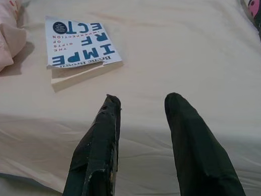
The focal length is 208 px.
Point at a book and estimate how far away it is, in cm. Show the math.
Position in the image: (80, 45)
Edge pixels: (47, 55), (106, 33)
Span in the image = √((106 − 47)² + (55 − 33)²) = 63 px
Real span ≈ 14.5 cm
Depth = focal length × real span / span in the image = 208 × 14.5 / 63 = 47.9 cm
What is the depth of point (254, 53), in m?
0.335
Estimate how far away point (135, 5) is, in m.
0.624
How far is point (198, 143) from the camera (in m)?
0.067
